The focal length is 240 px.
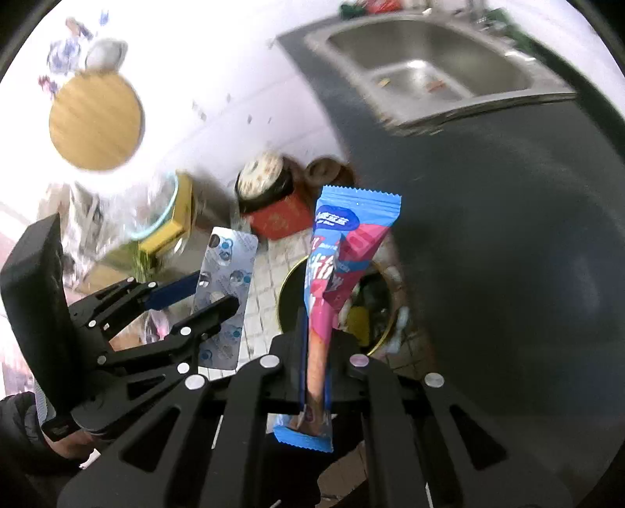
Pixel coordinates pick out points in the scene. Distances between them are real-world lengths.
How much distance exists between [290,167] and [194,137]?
1.385ft

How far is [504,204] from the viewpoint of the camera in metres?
0.16

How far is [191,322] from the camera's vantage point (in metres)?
0.14

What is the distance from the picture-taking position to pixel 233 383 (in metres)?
0.07

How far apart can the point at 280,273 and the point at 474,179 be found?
98.1 cm

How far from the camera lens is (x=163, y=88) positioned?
21.69 inches

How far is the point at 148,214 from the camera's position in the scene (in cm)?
74.4

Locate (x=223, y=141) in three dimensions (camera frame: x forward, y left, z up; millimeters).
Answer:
(860, 371, 471)

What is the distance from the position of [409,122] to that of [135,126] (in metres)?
0.94

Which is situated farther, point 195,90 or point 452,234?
point 195,90

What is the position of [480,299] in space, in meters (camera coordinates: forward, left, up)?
(0.146, -0.126, -0.033)

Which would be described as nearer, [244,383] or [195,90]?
[244,383]

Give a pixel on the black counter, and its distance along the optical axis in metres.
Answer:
(508, 235), 0.151 metres

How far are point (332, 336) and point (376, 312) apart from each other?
0.50 meters

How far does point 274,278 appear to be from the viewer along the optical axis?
1101mm

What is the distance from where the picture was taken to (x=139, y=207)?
0.71 metres

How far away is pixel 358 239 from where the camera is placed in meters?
0.11

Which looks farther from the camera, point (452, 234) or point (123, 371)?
point (452, 234)

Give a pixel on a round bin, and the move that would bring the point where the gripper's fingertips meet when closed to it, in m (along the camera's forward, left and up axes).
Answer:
(385, 336), offset (0.274, -0.129, -0.110)
